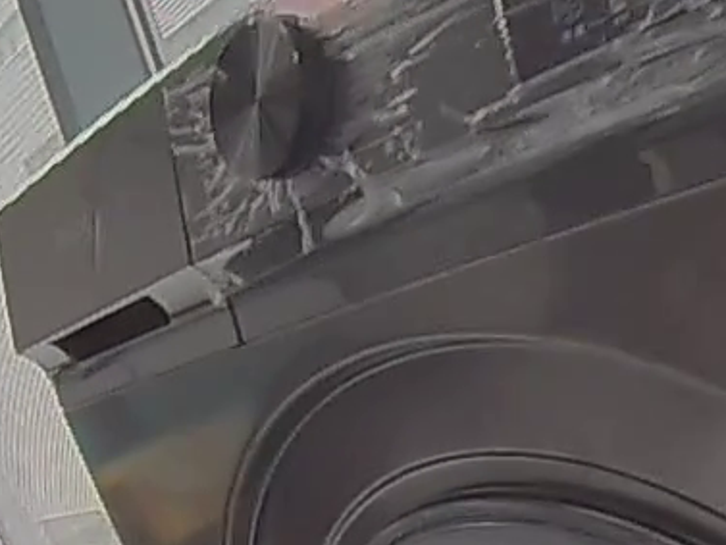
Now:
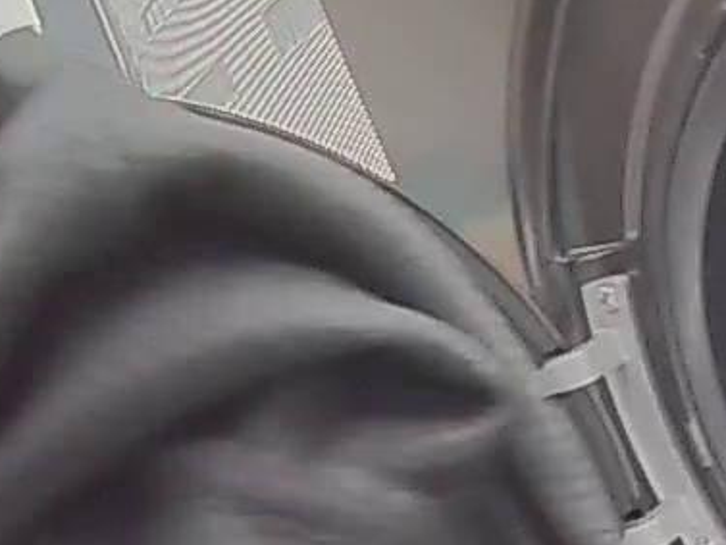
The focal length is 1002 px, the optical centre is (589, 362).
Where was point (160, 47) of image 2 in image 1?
out of view
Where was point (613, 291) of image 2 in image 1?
out of view
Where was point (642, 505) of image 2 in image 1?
out of view
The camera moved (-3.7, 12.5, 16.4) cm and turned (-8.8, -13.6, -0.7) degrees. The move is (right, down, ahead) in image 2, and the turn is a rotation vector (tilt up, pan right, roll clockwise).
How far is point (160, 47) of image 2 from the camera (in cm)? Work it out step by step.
Match in image 1: out of view, so can't triangulate
Depth by eye ≈ 221.6 cm
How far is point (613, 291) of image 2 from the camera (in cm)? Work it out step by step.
Match in image 1: out of view, so can't triangulate
Depth by eye ≈ 39.0 cm
